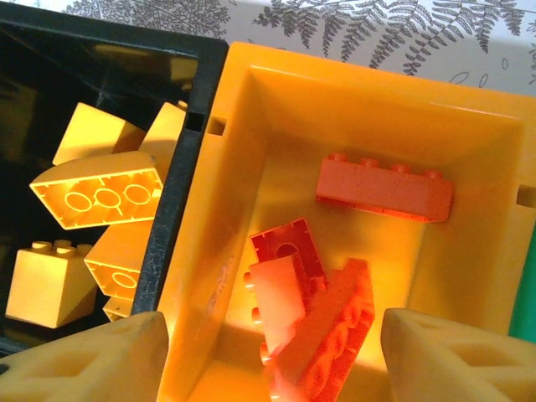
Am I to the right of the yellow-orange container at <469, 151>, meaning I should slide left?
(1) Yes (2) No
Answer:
(2) No
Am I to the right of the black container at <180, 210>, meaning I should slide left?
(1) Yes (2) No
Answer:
(1) Yes
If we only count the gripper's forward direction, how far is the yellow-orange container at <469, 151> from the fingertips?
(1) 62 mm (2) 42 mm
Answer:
(1) 62 mm
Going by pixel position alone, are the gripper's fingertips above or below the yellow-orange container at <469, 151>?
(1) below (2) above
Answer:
(1) below
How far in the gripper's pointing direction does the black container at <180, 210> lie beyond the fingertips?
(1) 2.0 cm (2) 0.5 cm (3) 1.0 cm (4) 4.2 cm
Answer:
(4) 4.2 cm
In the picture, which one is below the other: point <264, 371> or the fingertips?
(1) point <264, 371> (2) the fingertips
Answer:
(1) point <264, 371>
